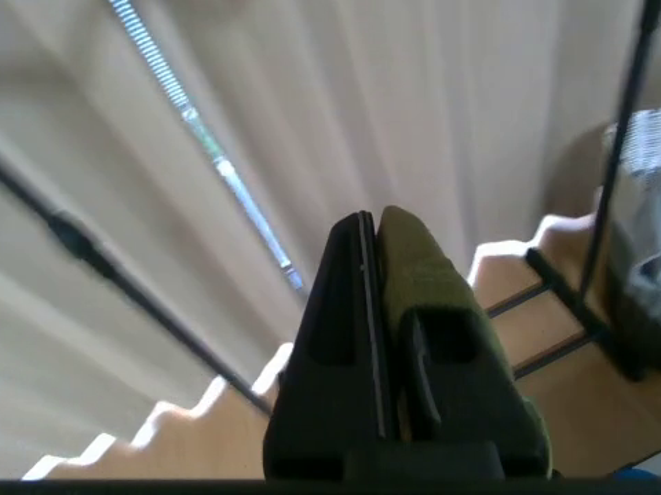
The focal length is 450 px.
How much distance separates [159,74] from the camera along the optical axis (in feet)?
1.977

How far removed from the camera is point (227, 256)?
94.8 centimetres

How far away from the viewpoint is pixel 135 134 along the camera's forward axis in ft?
2.275

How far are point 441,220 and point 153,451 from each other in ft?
3.252

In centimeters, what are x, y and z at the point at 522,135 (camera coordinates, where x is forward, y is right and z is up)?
(95.3, 41.2, 24.2)

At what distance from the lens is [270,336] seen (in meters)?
1.211

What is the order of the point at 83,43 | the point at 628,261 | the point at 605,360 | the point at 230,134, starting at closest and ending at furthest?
the point at 83,43, the point at 230,134, the point at 628,261, the point at 605,360

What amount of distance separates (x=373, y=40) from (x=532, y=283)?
0.781 meters

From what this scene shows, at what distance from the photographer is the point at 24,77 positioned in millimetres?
583

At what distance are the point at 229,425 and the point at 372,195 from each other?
751 millimetres

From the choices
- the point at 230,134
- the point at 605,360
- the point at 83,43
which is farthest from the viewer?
the point at 605,360

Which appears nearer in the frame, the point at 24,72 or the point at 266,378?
the point at 24,72

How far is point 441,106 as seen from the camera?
2.600 feet

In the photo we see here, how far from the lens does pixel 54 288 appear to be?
83.6cm

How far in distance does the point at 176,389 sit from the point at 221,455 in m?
0.208

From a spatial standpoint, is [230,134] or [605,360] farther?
[605,360]

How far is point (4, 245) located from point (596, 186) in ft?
4.257

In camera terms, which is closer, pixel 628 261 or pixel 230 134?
pixel 230 134

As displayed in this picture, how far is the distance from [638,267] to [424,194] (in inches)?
17.13

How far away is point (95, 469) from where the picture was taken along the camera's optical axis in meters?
1.265

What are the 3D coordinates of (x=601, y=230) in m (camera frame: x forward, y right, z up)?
(0.855, 0.524, 0.034)

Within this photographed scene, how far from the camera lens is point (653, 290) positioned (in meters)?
0.828

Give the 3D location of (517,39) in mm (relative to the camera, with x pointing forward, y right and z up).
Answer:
(794, 335, 375)
